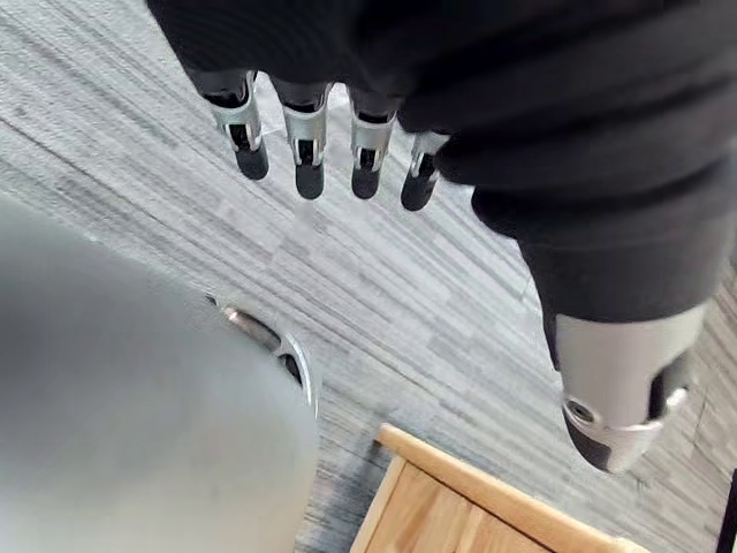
The point at (x=394, y=536) farther than the nightstand near (x=461, y=507) by?
Answer: My estimate is 0.085 m.
I'm trying to tell which is farther from the camera, the point at (x=105, y=63) or the point at (x=15, y=491).
Answer: That's the point at (x=105, y=63).
In the actual world, the nightstand near (x=461, y=507) is how far from the point at (x=105, y=63)?
Answer: 0.883 m
Camera-to-point at (x=218, y=65) range?
Answer: That's 0.092 m.
